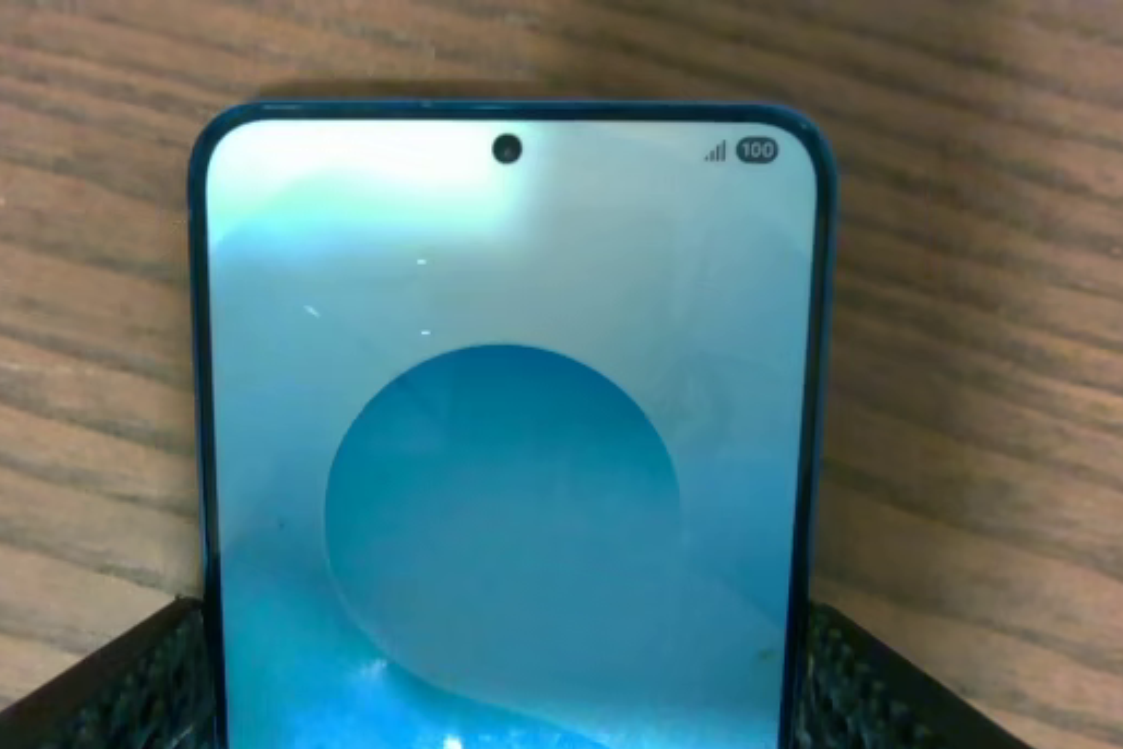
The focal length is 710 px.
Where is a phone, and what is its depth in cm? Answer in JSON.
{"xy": [512, 282], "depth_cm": 8.3}
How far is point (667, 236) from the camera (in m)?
0.082
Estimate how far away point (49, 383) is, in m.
0.094
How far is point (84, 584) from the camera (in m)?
0.098
